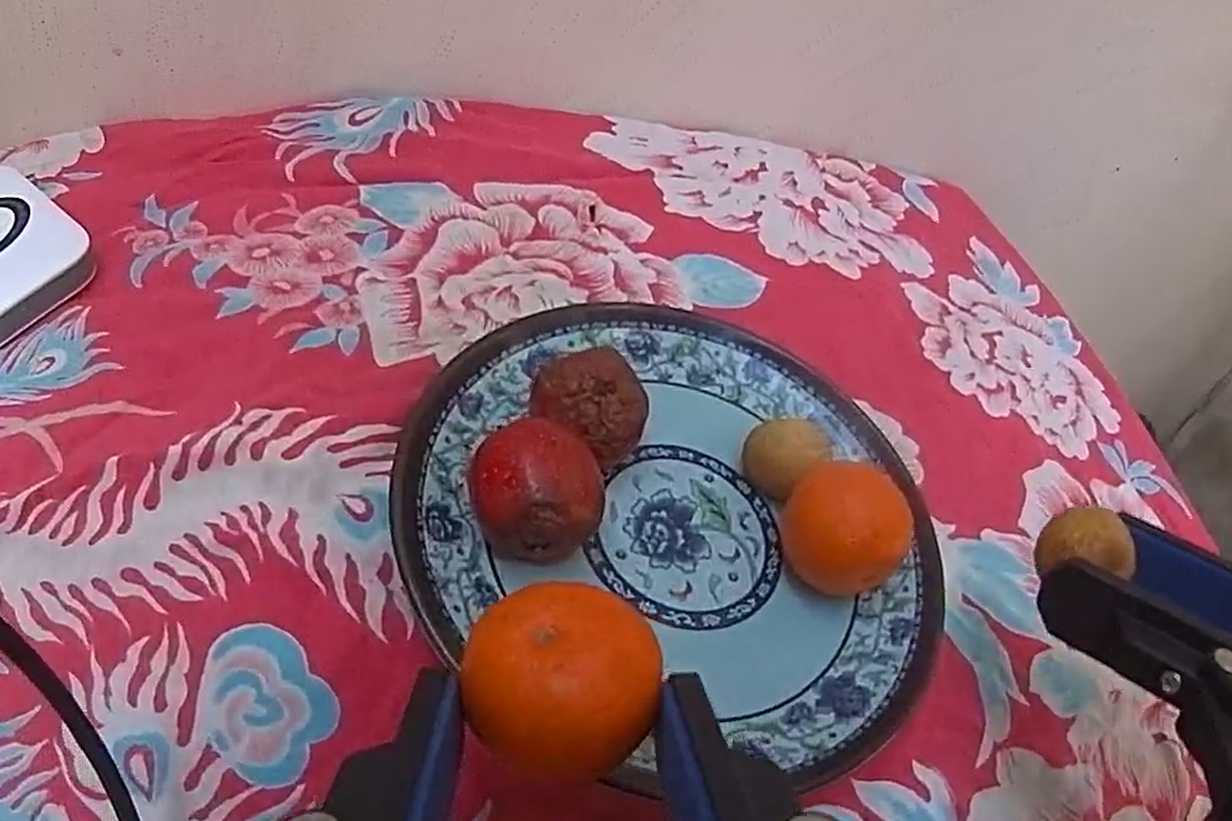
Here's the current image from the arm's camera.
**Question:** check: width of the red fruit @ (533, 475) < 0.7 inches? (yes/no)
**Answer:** no

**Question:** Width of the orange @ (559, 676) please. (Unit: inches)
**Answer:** 1.3 inches

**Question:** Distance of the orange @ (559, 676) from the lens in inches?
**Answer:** 4.3 inches

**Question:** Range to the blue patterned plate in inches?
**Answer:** 6.8 inches

